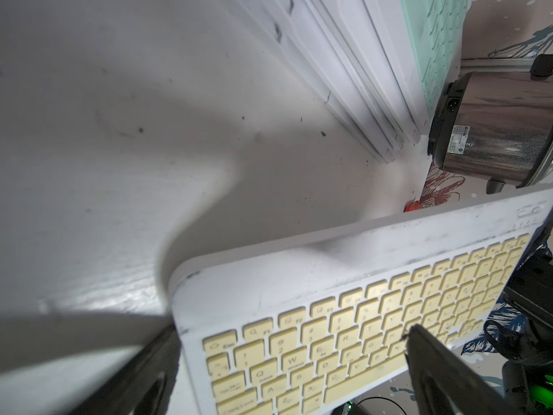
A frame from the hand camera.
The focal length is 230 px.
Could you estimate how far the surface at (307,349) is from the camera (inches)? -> I'd say 4.8 inches.
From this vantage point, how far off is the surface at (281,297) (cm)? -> Depth: 10.3 centimeters.
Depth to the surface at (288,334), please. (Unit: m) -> Approximately 0.114 meters.
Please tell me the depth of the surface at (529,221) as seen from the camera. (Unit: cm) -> I'd estimate 14.9 centimeters.
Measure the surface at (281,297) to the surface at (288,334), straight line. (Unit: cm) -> Best guess: 2.4 centimeters.
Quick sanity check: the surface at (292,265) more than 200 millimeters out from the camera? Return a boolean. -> False
